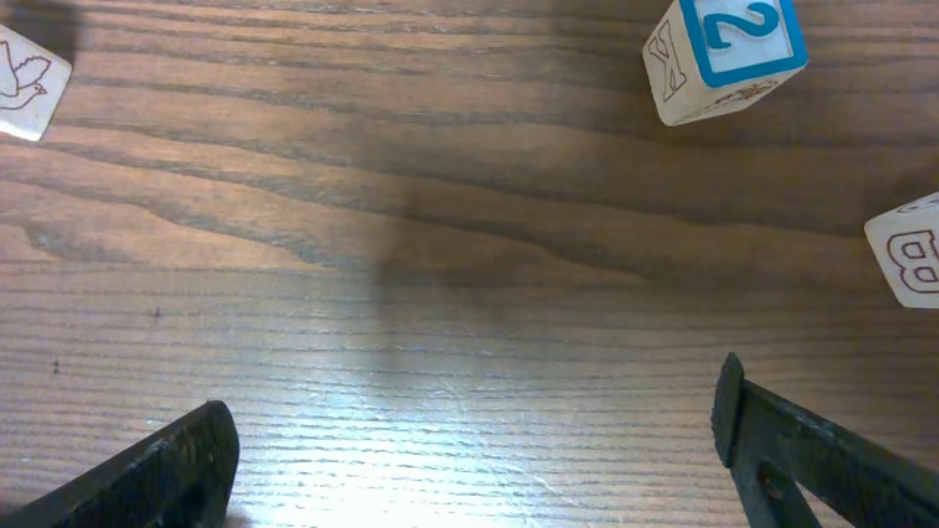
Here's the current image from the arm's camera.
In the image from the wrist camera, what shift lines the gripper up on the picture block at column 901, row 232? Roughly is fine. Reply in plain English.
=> Move the gripper 13 cm right and 2 cm up.
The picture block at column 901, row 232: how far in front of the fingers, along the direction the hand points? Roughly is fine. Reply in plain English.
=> About 6 cm, forward only.
